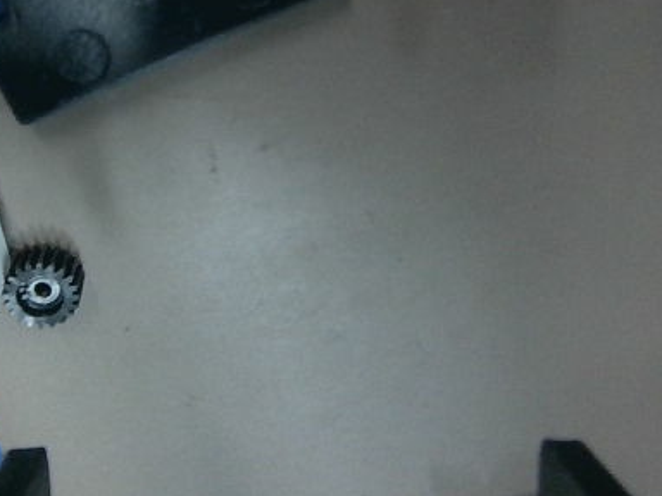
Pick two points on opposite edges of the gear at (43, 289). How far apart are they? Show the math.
True span ≈ 2.2 cm
Endpoints: (43, 245), (43, 324)
Span in pixels = 324 - 245 = 79 px
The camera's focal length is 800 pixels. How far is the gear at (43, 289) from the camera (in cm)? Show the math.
Distance = focal length * true span / span in pixels = 800 * 2.2 / 79 = 22.3 cm
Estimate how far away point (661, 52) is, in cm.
21.4
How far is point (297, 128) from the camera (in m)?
0.217
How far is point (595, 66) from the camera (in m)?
0.215
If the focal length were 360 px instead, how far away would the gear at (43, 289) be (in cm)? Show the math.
Distance = focal length * true span / span in pixels = 360 * 2.2 / 79 = 10.0 cm
